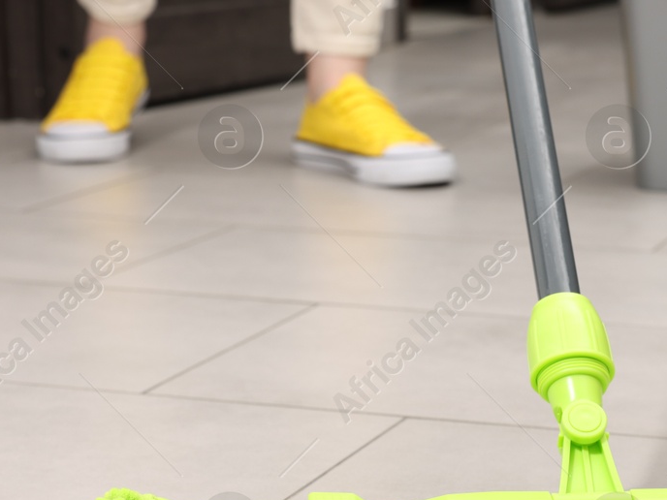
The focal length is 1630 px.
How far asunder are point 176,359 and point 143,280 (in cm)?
27

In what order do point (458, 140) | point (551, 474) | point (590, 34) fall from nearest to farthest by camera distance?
point (551, 474) → point (458, 140) → point (590, 34)

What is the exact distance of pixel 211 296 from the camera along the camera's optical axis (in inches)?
54.4

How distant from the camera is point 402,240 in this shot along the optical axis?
1601mm

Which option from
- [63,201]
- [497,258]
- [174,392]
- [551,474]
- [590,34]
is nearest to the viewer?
[551,474]

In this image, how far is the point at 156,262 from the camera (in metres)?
1.52

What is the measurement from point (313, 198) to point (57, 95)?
0.77 metres

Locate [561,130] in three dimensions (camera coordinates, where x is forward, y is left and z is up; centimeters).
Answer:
(230, -32, 17)

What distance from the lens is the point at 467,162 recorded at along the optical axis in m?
2.06

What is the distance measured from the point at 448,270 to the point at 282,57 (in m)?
1.46

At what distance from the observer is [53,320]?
130cm

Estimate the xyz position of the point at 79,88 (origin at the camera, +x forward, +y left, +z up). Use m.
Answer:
(2.13, 0.33, 0.21)

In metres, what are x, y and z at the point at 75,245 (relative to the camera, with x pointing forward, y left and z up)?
(1.60, 0.25, 0.00)

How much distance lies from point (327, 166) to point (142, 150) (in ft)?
0.99

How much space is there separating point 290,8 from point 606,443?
6.89 ft

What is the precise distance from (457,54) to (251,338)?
217cm

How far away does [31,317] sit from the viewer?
131 cm

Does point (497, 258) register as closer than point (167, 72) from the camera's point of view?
Yes

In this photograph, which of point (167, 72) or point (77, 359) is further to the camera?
point (167, 72)

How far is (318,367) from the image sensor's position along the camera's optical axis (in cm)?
116

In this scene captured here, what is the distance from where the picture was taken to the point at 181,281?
144 cm

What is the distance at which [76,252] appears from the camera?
5.14ft
